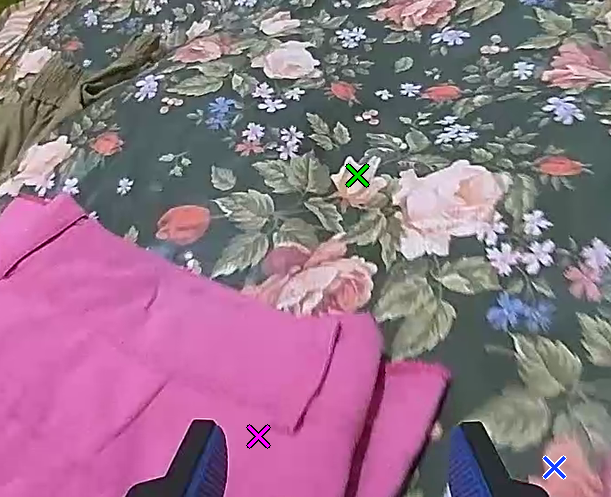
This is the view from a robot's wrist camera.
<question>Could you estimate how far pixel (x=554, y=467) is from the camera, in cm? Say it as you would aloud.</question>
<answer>Fourteen centimetres.</answer>
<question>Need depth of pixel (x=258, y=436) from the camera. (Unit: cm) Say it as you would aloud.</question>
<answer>Seventeen centimetres.</answer>
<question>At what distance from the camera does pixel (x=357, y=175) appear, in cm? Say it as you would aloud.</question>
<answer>Twenty-nine centimetres.</answer>
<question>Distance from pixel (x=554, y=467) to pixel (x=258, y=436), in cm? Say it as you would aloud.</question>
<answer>Nine centimetres.</answer>
